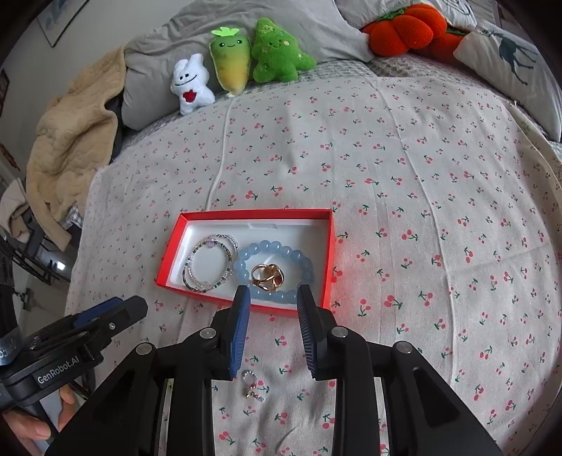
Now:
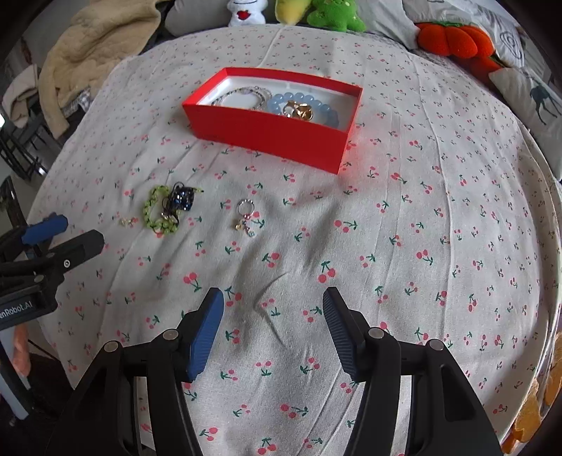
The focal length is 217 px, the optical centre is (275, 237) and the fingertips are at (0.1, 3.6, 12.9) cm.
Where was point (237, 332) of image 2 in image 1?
out of view
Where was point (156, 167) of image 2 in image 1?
[162, 337]
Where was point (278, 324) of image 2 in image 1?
out of view
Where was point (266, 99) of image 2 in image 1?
[233, 258]
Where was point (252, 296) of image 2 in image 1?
[273, 446]
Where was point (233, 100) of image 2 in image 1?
[201, 262]
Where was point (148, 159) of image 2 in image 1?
[151, 327]
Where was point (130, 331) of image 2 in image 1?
out of view
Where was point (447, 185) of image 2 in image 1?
[450, 278]
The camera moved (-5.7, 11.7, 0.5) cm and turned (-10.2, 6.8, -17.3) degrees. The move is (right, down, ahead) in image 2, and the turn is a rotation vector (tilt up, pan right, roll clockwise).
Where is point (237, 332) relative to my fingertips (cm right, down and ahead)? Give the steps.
Match in image 1: out of view, so can't triangulate
Depth by eye ≈ 14.2 cm
Right of the camera ≈ -2.7 cm
Down from the camera ≈ 6.8 cm
Offset = (right, down, depth) − fingertips = (-2.7, 6.8, 14.2) − (0.1, 3.6, 12.9) = (-2.8, 3.2, 1.3) cm
Would closing now pinch that exact spot? no
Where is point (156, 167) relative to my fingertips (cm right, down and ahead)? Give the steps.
Match in image 1: (162, 337)
Lens distortion: too large to triangulate
Depth by eye ≈ 21.9 cm
Right of the camera ≈ -14.0 cm
Down from the camera ≈ -8.2 cm
Offset = (right, down, depth) − fingertips = (-14.0, -8.2, 21.9) − (0.1, 3.6, 12.9) = (-14.1, -11.8, 9.0) cm
Would closing now pinch that exact spot? no
